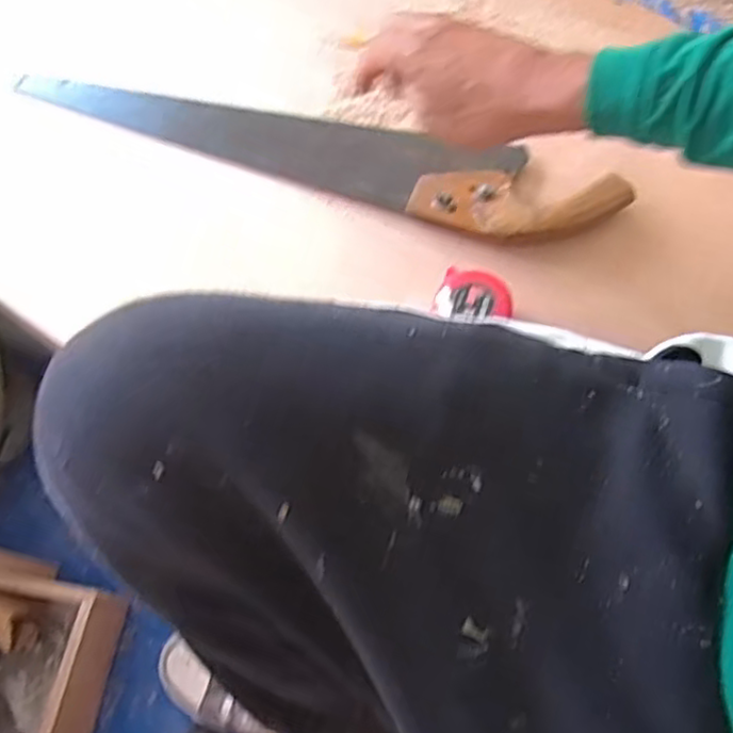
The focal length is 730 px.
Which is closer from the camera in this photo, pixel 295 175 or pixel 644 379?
pixel 644 379

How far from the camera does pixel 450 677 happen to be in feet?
1.03

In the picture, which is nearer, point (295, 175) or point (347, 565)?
point (347, 565)

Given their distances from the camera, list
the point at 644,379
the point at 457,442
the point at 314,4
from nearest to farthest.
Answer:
1. the point at 457,442
2. the point at 644,379
3. the point at 314,4

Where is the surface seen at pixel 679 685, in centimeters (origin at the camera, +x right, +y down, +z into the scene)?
(13.8, 14.0, 31.5)

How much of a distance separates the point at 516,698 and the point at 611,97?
334 mm

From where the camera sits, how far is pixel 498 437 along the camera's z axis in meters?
0.34

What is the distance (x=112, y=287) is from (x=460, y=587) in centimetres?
44.3

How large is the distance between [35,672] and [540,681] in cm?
53.1

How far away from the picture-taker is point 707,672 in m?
0.32

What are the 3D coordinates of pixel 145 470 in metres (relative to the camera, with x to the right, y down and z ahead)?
(-0.086, 0.041, 0.293)

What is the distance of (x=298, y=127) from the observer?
2.173 ft

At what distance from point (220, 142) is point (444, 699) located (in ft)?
1.69

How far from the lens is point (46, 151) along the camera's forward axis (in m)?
0.67

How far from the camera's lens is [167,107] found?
675 mm

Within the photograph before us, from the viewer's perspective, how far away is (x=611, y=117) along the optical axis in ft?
1.42

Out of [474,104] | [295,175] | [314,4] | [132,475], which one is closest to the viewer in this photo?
[132,475]

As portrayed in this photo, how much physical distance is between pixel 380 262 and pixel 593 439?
0.33m

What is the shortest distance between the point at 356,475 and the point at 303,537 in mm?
34

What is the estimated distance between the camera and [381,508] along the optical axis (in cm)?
31.5

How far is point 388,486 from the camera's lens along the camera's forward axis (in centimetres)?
31.8

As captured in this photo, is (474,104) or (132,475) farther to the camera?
(474,104)

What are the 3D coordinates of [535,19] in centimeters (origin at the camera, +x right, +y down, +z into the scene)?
(16.8, -34.4, 71.2)
